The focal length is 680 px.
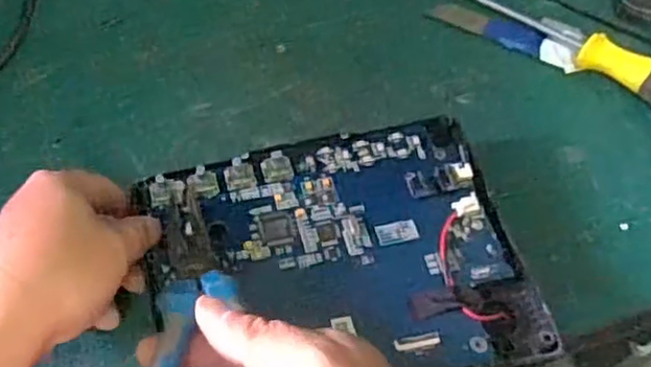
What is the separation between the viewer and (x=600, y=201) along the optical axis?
0.416m

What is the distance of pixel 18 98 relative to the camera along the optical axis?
419mm

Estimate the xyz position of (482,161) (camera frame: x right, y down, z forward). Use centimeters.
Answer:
(9.0, -1.3, 42.4)

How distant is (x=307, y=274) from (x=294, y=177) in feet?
0.185

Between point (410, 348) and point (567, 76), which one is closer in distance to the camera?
point (410, 348)

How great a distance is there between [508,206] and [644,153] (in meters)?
0.091

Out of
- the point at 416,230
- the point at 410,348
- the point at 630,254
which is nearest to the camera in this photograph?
the point at 410,348

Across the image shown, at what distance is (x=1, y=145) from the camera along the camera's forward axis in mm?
398

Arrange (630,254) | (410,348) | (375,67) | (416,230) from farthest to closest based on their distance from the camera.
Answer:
(375,67), (630,254), (416,230), (410,348)

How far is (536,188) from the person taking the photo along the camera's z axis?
0.417m

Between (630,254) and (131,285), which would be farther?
(630,254)

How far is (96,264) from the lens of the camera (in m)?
0.272

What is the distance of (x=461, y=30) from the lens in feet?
1.571

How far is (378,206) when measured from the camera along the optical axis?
0.366 m

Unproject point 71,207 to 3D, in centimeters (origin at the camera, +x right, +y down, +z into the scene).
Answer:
(-11.0, 1.0, 28.1)

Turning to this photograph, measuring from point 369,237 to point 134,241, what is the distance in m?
0.120

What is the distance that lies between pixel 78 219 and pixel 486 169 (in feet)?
0.804

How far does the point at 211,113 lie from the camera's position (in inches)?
16.68

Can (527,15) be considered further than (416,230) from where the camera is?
Yes

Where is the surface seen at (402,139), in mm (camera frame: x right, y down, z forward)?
(41, -24, 388)

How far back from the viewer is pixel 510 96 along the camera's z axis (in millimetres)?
454

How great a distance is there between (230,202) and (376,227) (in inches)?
3.04

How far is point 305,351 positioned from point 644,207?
254 mm
